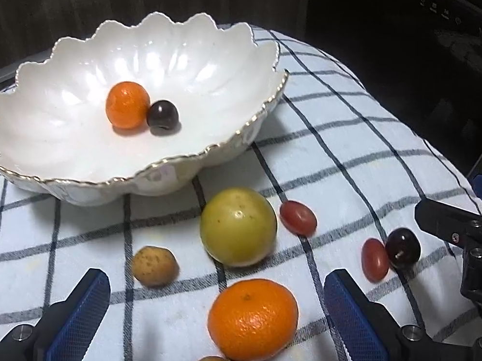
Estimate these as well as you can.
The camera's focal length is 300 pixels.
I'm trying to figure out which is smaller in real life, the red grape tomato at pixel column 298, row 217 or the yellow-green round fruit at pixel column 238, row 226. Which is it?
red grape tomato
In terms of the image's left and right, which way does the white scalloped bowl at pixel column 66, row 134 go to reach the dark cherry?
right
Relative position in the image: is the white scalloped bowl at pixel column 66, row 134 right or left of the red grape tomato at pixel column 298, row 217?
left
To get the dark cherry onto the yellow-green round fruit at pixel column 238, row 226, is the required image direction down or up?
down
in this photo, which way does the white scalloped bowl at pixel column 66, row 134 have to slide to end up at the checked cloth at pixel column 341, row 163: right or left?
right
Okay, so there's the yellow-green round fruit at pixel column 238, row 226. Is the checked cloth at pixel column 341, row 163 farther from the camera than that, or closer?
farther
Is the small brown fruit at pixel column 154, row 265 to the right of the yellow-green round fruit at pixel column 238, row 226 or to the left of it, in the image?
left
